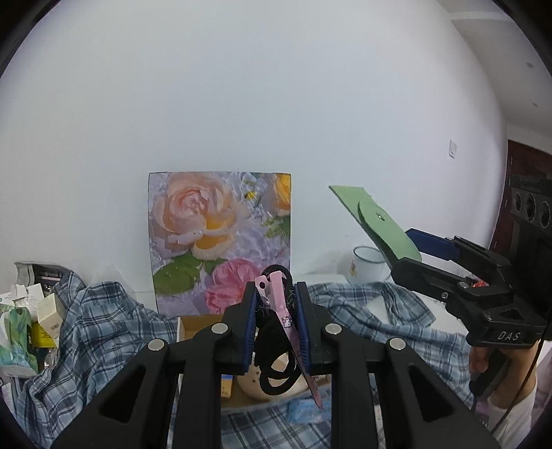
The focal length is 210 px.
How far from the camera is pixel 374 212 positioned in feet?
0.52

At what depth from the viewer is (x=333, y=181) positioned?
560 mm

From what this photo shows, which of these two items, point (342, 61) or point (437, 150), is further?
point (437, 150)

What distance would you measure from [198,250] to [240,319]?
0.35 meters

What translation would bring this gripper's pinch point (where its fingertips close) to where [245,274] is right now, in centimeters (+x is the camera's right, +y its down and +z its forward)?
(-6.3, 5.2, 30.6)

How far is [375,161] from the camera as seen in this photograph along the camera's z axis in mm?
594

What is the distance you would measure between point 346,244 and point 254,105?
48.5 centimetres

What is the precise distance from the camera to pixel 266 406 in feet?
0.76

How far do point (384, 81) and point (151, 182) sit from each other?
753mm

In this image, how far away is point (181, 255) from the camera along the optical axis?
1.285 ft

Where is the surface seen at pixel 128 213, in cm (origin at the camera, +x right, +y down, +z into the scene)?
(-32.4, -4.2, 38.3)

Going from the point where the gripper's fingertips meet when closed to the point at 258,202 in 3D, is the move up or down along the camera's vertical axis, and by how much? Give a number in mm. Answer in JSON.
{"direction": "up", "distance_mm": 96}

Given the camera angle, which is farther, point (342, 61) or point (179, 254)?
point (342, 61)

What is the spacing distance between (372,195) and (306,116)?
1.099 ft

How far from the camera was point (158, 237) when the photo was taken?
0.37 meters

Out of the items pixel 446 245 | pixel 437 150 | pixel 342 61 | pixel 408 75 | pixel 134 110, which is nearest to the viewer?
pixel 446 245

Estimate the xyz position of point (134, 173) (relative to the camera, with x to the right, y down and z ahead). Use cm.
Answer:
(-29.9, -12.4, 36.2)

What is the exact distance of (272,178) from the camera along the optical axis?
0.44 metres

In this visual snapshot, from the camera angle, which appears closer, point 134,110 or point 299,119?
point 134,110

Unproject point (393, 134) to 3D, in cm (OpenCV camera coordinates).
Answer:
(40.0, -33.6, 58.9)

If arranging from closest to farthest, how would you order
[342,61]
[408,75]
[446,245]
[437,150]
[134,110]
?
1. [446,245]
2. [134,110]
3. [342,61]
4. [408,75]
5. [437,150]

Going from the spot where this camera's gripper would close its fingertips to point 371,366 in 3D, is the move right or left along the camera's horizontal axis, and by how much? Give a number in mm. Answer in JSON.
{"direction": "right", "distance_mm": 36}

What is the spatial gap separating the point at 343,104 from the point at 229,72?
0.32 m

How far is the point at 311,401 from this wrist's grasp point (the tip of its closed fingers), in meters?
0.23

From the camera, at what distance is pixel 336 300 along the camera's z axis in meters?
0.43

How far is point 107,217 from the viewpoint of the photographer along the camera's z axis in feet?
1.19

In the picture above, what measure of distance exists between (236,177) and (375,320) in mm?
423
